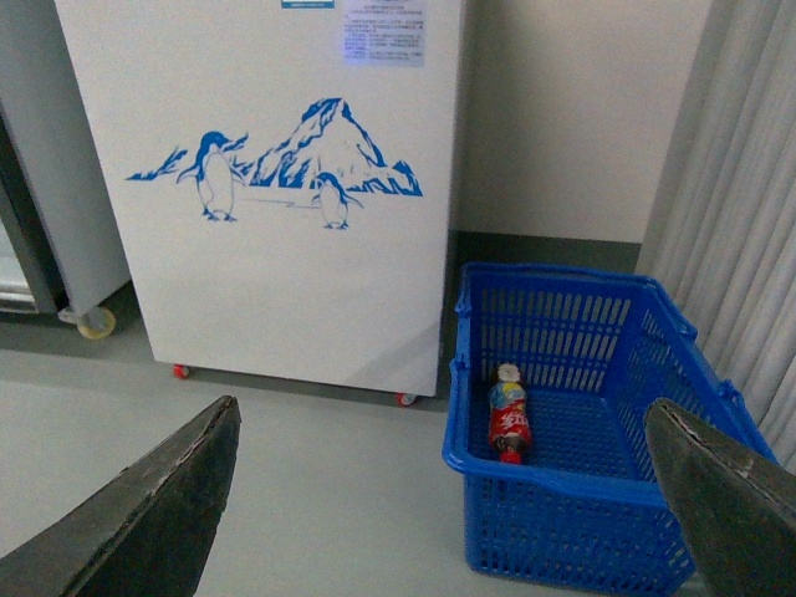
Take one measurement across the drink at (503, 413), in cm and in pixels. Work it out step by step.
Physical size ~ 5.8 cm
Edge pixels: (490, 413), (526, 413)
Size in the image = 526 - 490 = 36 px
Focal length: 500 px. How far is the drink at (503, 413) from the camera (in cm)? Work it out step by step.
Distance from the camera = focal length * physical size / size in the image = 500 * 5.8 / 36 = 80.6 cm
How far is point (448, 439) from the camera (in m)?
0.53
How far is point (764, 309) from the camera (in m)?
0.63
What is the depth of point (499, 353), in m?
0.89
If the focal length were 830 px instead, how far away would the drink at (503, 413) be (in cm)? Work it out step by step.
Distance from the camera = focal length * physical size / size in the image = 830 * 5.8 / 36 = 133.7 cm
